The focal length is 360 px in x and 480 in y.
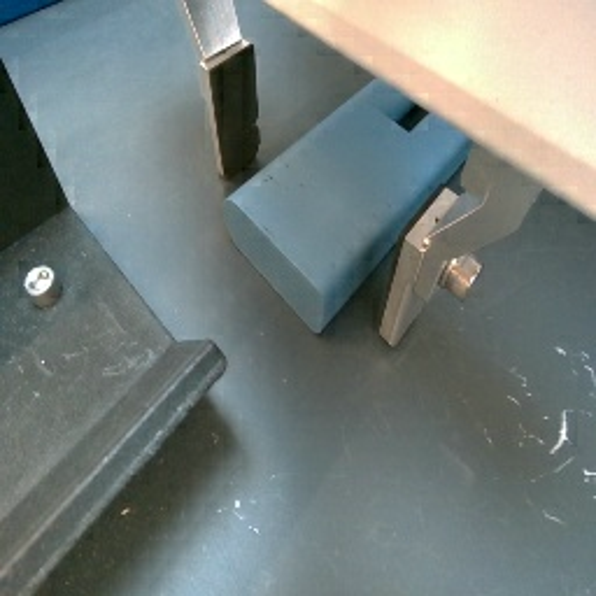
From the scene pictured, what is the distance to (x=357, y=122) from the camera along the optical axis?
155 mm

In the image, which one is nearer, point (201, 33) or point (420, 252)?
point (420, 252)

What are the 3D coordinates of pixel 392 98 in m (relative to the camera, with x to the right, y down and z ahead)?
(0.047, -0.070, 0.168)

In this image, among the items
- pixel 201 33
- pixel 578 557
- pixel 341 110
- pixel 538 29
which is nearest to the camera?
pixel 538 29

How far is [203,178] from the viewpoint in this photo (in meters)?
0.166

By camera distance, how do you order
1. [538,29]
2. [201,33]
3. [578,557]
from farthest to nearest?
[201,33]
[578,557]
[538,29]

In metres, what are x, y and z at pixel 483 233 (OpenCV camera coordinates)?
(0.048, -0.012, 0.091)

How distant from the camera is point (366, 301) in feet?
0.456

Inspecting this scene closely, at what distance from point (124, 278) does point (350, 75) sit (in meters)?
0.151

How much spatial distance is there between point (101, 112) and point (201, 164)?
0.205 ft

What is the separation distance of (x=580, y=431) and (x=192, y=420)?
127 mm

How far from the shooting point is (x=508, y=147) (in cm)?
6.0

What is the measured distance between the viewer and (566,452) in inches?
4.54

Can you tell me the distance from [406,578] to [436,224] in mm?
74

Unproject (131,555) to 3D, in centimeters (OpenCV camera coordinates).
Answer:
(-4.4, 5.3, 9.9)

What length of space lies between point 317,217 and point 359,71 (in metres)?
0.115

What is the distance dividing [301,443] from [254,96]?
0.108 meters

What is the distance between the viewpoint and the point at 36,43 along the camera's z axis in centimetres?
21.2

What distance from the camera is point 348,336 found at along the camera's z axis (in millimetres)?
132

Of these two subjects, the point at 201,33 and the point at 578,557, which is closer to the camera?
the point at 578,557

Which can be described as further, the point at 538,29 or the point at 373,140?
the point at 373,140

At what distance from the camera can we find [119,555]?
0.099 m

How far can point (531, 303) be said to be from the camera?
0.462 feet
